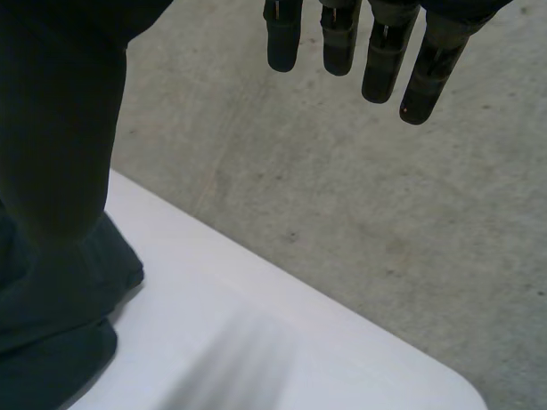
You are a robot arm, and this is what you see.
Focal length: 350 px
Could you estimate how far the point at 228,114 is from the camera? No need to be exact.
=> 711 millimeters
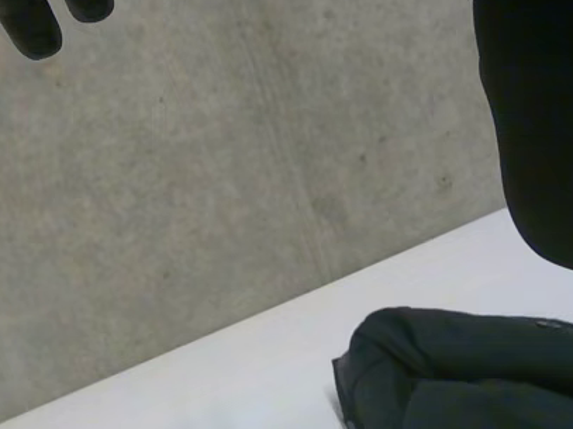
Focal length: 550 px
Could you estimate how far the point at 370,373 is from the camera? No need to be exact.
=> 463 millimeters
